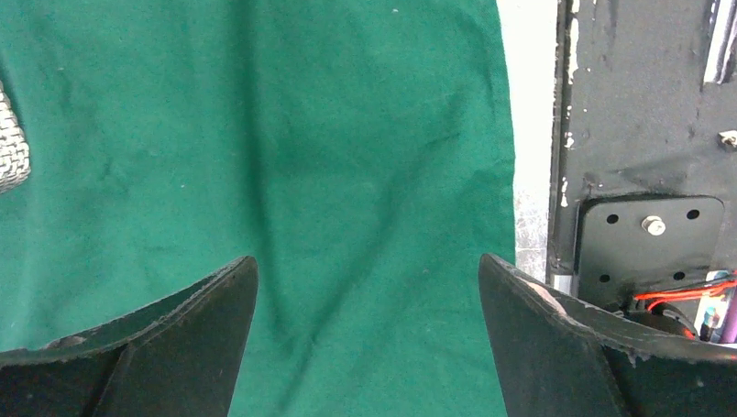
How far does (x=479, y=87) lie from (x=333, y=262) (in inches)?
5.59

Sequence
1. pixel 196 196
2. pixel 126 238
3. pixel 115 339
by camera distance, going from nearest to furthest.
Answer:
pixel 115 339, pixel 196 196, pixel 126 238

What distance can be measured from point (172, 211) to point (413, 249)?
0.163 meters

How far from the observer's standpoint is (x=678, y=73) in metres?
0.190

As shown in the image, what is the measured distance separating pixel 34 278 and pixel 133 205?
124 mm

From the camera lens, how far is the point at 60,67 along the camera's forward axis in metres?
0.232

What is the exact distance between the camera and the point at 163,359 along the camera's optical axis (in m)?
0.081

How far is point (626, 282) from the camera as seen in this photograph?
23.7cm

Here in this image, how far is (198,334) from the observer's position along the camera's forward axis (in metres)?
0.097

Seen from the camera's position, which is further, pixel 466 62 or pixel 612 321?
pixel 466 62

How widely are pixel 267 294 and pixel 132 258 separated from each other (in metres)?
0.102

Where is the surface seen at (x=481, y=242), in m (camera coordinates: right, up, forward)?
(0.070, -0.021, 0.243)

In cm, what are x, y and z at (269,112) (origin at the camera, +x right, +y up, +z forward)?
(-5.6, 5.5, 22.7)

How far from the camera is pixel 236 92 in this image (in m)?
0.224

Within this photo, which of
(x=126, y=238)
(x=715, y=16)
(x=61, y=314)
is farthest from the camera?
(x=61, y=314)

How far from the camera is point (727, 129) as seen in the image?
196 mm

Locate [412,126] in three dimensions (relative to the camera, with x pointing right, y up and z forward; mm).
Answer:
(25, 46, 220)

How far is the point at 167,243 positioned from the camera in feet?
0.910

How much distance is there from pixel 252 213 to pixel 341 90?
0.100 meters

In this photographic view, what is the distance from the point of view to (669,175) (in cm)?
21.1

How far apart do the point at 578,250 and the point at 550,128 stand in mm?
77

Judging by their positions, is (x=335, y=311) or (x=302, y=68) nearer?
(x=302, y=68)

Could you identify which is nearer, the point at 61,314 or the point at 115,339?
the point at 115,339
